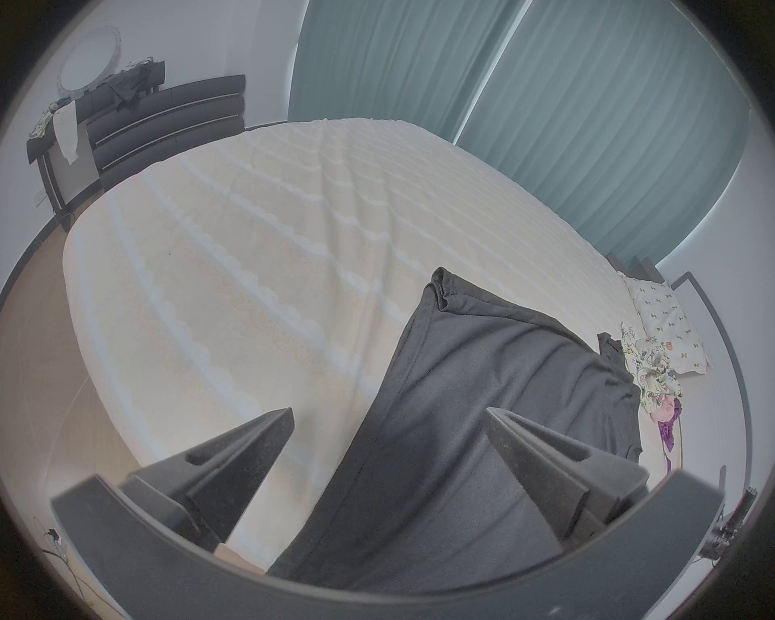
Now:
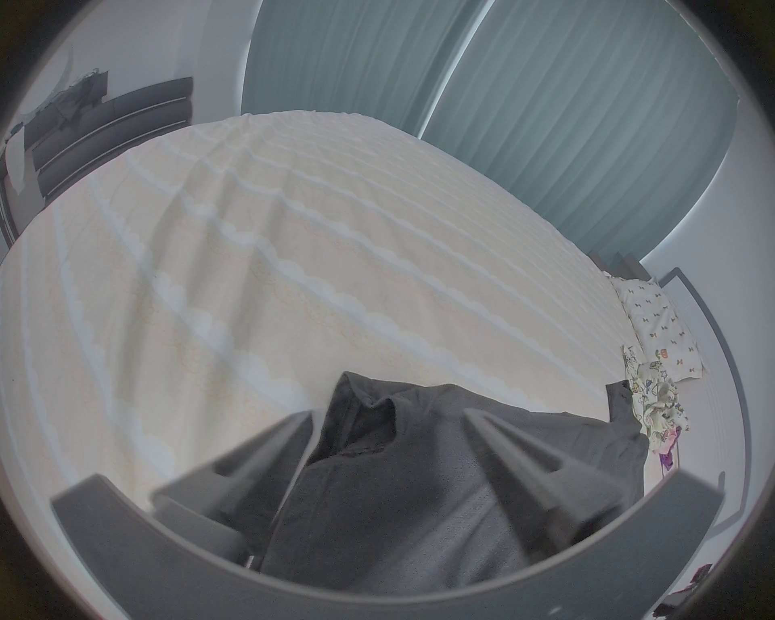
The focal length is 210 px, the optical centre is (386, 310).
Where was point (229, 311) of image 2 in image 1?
[382, 232]
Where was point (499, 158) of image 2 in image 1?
[526, 164]
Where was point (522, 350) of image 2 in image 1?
[526, 285]
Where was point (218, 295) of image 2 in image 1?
[374, 225]
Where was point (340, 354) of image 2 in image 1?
[434, 258]
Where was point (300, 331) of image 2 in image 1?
[416, 246]
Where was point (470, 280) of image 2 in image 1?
[494, 244]
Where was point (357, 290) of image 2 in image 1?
[437, 236]
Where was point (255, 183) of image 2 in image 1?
[364, 174]
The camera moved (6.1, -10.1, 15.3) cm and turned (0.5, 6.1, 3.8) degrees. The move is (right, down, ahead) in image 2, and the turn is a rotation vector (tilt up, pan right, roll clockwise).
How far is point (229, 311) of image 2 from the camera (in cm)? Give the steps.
Same point in image 1: (382, 232)
Lens distortion: too large to triangulate
Estimated depth: about 11.8 cm
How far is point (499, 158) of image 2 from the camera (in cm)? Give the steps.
Same point in image 1: (526, 164)
Lens distortion: too large to triangulate
Estimated depth: about 97.6 cm
